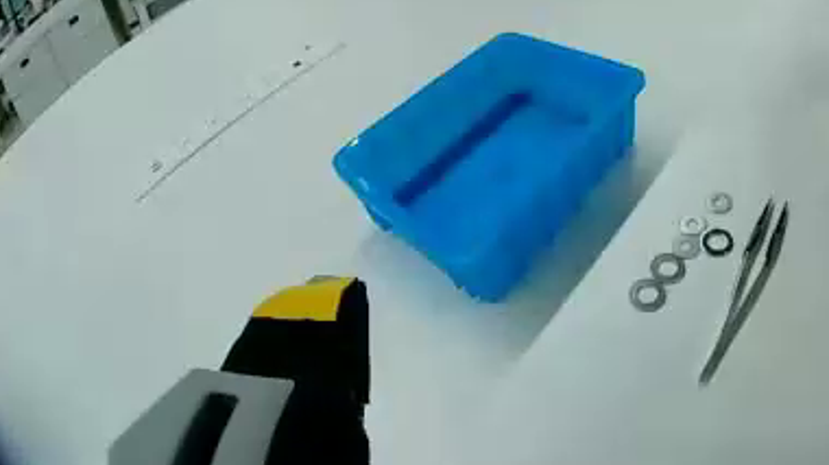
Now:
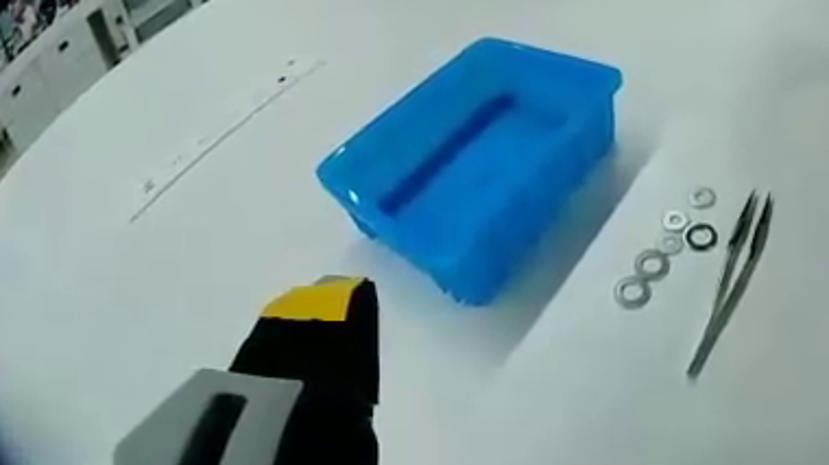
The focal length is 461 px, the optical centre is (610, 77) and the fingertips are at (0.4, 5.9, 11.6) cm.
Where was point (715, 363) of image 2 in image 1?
[727, 366]
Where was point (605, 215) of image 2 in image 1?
[622, 216]
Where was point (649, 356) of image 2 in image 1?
[662, 356]
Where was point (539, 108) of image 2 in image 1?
[560, 105]
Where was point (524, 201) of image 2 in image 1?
[543, 199]
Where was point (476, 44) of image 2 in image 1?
[499, 39]
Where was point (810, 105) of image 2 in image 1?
out of view
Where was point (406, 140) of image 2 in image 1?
[425, 132]
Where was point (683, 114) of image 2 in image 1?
[703, 119]
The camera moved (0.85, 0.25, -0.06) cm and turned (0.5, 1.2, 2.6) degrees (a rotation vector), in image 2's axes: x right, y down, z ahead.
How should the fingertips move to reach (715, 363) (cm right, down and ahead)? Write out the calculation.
In image 1: (727, 366)
Lens distortion: too large to triangulate
Depth ≈ 18.2 cm
Right of the camera ≈ 4.9 cm
Down from the camera ≈ 13.4 cm
Offset = (right, down, depth) - fingertips = (4.9, 13.4, 18.2) - (0.4, 5.9, 11.6) = (4.5, 7.5, 6.6) cm
Is that point where the fingertips would close? no
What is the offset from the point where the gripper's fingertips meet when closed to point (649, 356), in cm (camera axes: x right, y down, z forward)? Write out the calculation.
In image 1: (662, 356)
Lens distortion: too large to triangulate
Depth ≈ 18.8 cm
Right of the camera ≈ 1.8 cm
Down from the camera ≈ 13.2 cm
Offset = (right, down, depth) - fingertips = (1.8, 13.2, 18.8) - (0.4, 5.9, 11.6) = (1.4, 7.3, 7.2) cm
Is that point where the fingertips would close? no
